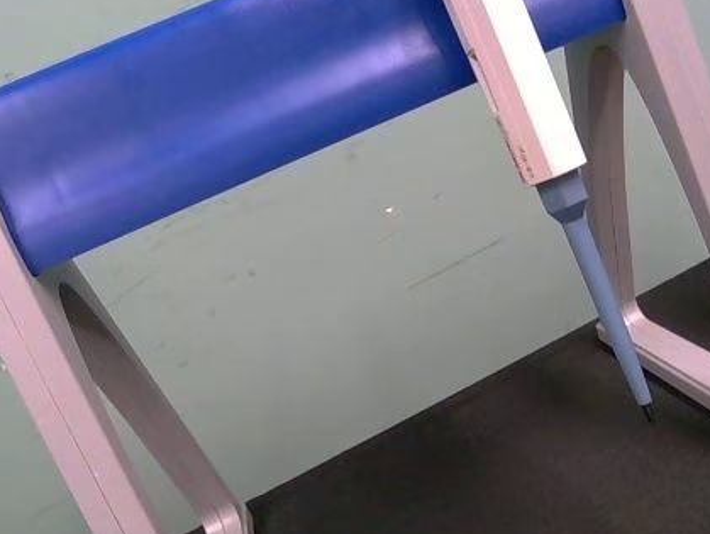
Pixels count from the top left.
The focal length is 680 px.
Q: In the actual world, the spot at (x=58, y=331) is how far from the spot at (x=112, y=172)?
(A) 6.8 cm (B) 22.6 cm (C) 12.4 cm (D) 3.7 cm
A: A
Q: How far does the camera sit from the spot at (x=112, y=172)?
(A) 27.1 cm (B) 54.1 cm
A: A
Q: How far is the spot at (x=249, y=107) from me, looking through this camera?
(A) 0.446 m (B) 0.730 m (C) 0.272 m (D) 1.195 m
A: C
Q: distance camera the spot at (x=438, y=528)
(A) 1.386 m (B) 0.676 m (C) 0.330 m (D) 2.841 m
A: C
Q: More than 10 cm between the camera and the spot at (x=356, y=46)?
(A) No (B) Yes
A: B
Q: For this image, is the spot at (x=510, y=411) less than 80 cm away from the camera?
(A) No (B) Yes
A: B
